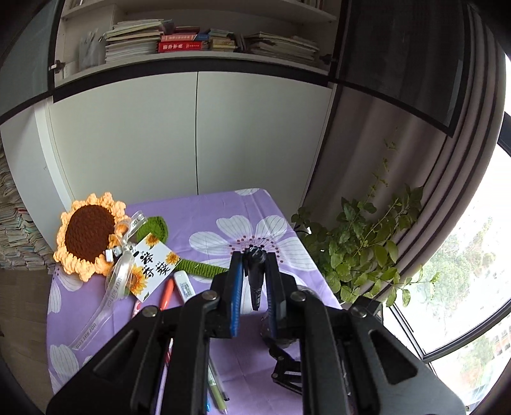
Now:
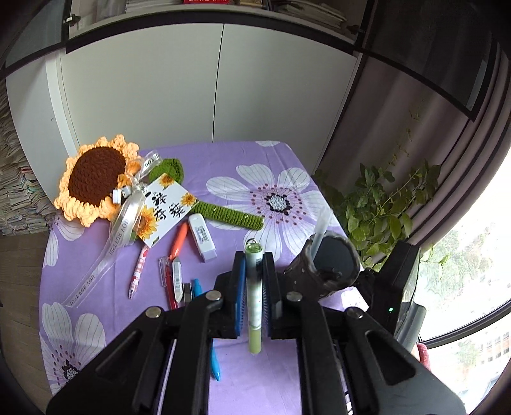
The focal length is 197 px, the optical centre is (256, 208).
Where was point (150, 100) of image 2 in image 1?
[135, 151]
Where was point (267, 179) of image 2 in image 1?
[245, 230]
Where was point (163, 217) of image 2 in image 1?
[152, 275]
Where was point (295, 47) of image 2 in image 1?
[269, 87]
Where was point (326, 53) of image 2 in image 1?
[301, 89]
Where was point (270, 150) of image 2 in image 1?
[249, 199]
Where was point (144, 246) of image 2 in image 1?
[137, 300]
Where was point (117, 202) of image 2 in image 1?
[110, 260]
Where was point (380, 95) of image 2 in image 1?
[357, 124]
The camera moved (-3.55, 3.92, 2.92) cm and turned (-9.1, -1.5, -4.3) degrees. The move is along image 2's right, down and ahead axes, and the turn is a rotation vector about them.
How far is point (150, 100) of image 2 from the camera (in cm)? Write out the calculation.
In image 1: (135, 151)
Lens distortion: too large to triangulate
Estimated depth ≈ 46.7 cm
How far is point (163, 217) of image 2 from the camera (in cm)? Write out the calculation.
In image 1: (152, 275)
Lens distortion: too large to triangulate
Estimated depth ≈ 27.0 cm
